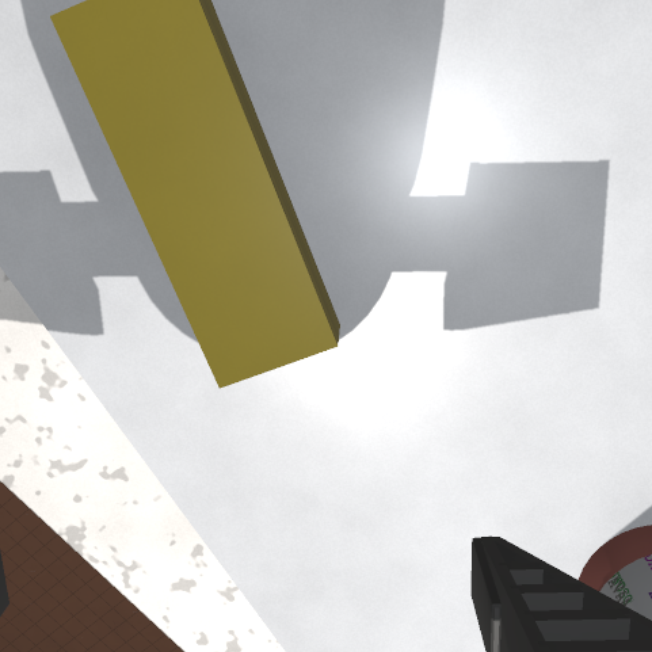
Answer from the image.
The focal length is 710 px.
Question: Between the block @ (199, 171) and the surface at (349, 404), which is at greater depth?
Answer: It would be the surface at (349, 404).

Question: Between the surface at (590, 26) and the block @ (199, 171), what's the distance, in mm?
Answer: I get 116 mm.

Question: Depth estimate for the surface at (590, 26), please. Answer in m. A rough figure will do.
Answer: Roughly 0.20 m from the viewpoint.

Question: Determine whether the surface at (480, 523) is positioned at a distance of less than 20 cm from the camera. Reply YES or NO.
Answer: NO

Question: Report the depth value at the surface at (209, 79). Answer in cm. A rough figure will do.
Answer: Somewhere near 18 cm.

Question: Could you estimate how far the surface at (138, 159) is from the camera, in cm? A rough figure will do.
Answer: The surface at (138, 159) sits about 19 cm away.

